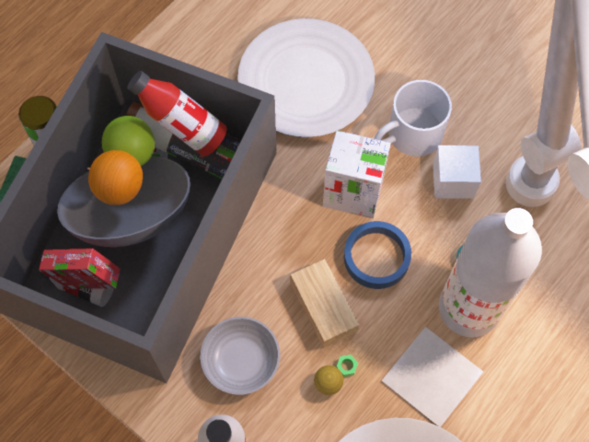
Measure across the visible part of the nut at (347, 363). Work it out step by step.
Real size ≈ 3.1 cm
Edge pixels: (343, 376), (350, 355)
Apparent size = √((350 - 343)² + (376 - 355)²) = 22 px
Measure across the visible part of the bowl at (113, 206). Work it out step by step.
Real size ≈ 17.9 cm
Edge pixels: (60, 220), (189, 188)
Apparent size = √((189 - 60)² + (220 - 188)²) = 133 px
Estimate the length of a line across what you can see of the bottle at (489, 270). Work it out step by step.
Real size ≈ 8.6 cm
Edge pixels: (461, 251), (519, 291)
Apparent size = √((519 - 461)² + (291 - 251)²) = 70 px
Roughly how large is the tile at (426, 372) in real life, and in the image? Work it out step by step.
Real size ≈ 9.7 cm
Edge pixels: (404, 354), (460, 399)
Apparent size = √((460 - 404)² + (399 - 354)²) = 72 px
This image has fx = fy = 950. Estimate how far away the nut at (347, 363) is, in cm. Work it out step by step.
Depth = focal length × real size / apparent size = 950 × 3.1 / 22 = 133.9 cm
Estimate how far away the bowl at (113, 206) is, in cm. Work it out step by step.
Depth = focal length × real size / apparent size = 950 × 17.9 / 133 = 127.9 cm
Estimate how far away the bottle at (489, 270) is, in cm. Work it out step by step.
Depth = focal length × real size / apparent size = 950 × 8.6 / 70 = 116.7 cm
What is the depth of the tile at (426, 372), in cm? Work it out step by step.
Depth = focal length × real size / apparent size = 950 × 9.7 / 72 = 128.0 cm
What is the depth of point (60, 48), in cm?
241.2
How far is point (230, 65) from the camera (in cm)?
148.5
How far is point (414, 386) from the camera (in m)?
1.284
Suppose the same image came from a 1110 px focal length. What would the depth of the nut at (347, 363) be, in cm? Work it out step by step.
Depth = focal length × real size / apparent size = 1110 × 3.1 / 22 = 156.4 cm
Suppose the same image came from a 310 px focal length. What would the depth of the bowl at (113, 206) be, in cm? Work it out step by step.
Depth = focal length × real size / apparent size = 310 × 17.9 / 133 = 41.7 cm
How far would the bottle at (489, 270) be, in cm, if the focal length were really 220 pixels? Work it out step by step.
Depth = focal length × real size / apparent size = 220 × 8.6 / 70 = 27.0 cm
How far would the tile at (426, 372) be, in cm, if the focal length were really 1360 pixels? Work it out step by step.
Depth = focal length × real size / apparent size = 1360 × 9.7 / 72 = 183.2 cm
